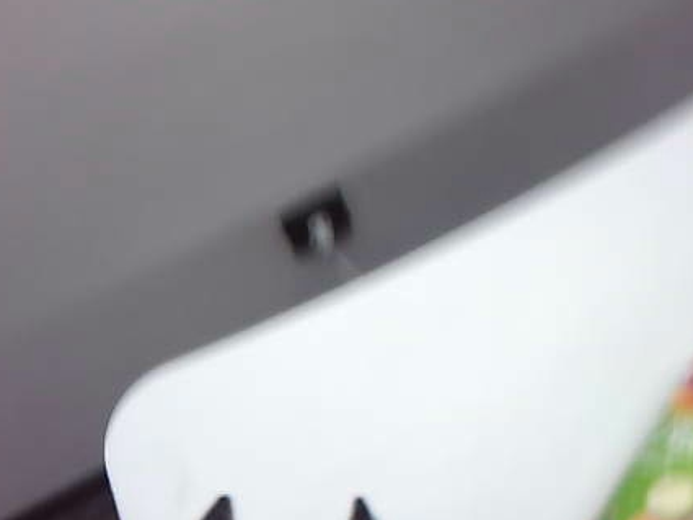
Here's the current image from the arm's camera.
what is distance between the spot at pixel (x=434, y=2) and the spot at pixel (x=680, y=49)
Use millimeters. 436
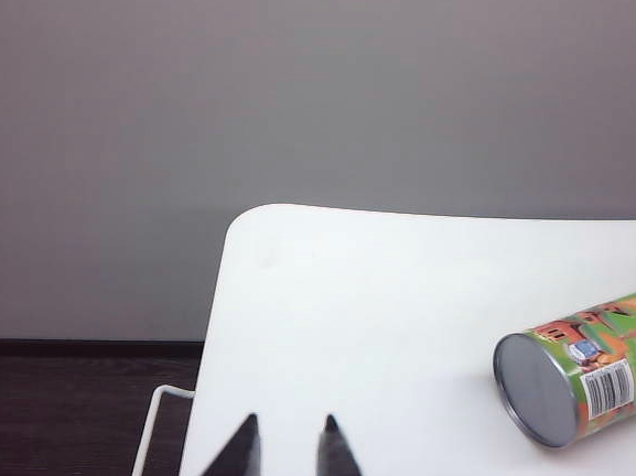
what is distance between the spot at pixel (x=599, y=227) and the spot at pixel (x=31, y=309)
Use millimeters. 1077
